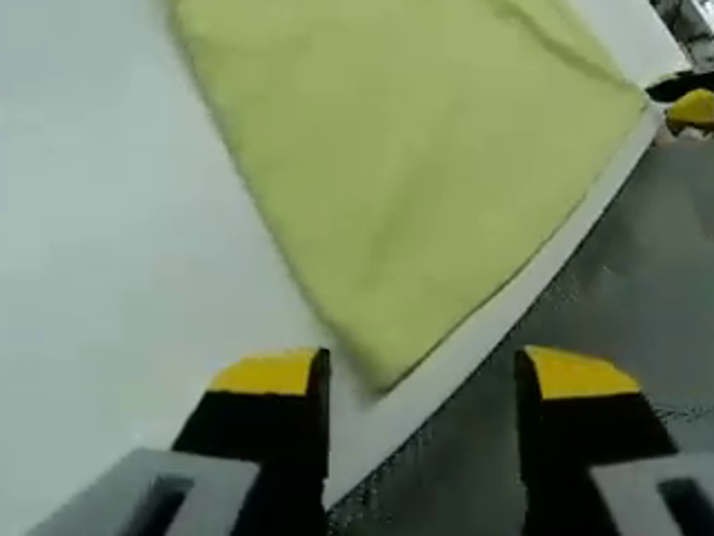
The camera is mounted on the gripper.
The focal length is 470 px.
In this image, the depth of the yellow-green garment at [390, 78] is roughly 18 centimeters.
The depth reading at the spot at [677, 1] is 145 centimeters.
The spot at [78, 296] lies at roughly 10 centimeters from the camera.
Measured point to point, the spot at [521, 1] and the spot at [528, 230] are 18 centimeters apart.
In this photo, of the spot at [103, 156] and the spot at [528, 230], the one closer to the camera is the spot at [103, 156].
